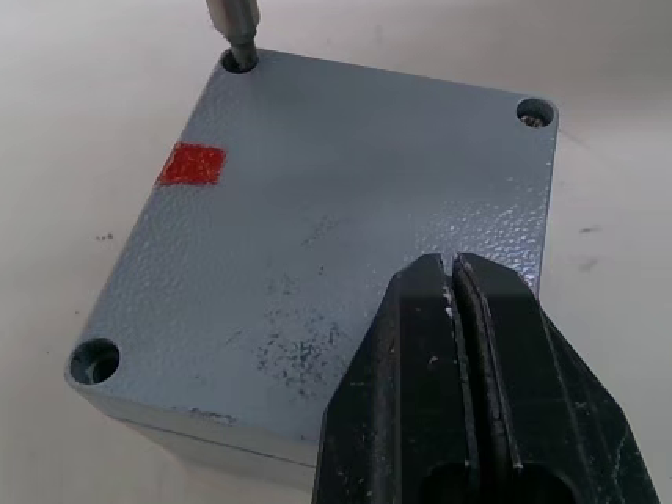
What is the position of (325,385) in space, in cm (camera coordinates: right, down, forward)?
(-0.1, 2.0, 9.4)

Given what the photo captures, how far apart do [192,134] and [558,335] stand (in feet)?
0.258

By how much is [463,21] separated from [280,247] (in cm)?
14.0

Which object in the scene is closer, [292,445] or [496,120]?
[292,445]

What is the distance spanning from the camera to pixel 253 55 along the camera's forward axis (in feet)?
0.411

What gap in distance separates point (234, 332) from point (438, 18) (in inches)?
6.06

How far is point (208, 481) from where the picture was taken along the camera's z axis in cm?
14.1

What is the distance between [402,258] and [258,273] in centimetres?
2.4

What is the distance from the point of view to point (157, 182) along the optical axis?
0.375ft

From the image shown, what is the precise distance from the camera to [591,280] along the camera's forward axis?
0.160m

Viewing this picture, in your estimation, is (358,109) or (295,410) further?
(358,109)

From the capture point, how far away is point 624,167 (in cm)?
17.7

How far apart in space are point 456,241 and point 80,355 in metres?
0.063

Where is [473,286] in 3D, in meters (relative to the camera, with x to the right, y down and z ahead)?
(0.019, 0.005, 0.086)

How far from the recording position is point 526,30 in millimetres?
206

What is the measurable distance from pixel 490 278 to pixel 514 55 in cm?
13.9

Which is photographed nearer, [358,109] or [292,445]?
[292,445]

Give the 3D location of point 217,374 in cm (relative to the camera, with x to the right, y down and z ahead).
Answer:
(-1.8, 1.9, 9.7)

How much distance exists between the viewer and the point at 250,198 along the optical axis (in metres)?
0.112

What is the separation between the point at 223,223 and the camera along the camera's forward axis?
0.359ft

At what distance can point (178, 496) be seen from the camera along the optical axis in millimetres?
140
